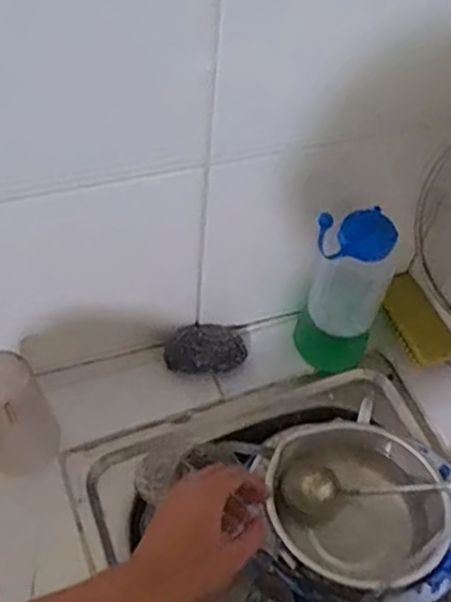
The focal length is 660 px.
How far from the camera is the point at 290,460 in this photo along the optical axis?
2.456 feet

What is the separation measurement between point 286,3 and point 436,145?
0.260m

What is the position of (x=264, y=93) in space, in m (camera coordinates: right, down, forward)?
(0.035, -0.187, 0.592)

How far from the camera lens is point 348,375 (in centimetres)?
84.1

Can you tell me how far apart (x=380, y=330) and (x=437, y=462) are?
18.6 cm

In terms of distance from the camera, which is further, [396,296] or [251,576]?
[396,296]

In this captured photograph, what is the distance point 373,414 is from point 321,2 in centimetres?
49.5

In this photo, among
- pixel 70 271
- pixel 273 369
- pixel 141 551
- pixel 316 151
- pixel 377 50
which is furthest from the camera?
pixel 273 369

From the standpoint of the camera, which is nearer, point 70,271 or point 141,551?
point 141,551

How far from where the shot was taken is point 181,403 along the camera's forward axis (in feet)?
2.631

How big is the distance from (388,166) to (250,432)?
1.177 ft

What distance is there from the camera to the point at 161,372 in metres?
0.811

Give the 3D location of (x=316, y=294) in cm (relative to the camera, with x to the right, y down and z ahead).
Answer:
(10.7, -0.8, 77.4)

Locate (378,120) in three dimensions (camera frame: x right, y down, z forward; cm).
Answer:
(15.6, -18.3, 66.6)

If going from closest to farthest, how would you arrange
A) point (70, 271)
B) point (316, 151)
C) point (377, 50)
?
point (377, 50)
point (316, 151)
point (70, 271)

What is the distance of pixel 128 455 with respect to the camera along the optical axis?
771mm

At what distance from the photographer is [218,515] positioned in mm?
540

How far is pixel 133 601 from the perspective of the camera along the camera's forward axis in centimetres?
48.7

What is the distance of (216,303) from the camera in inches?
32.56

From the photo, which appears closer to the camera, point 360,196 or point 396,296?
point 360,196

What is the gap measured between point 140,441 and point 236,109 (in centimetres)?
40.1

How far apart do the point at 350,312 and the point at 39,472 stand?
0.395 meters

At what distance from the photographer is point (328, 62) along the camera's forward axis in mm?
595
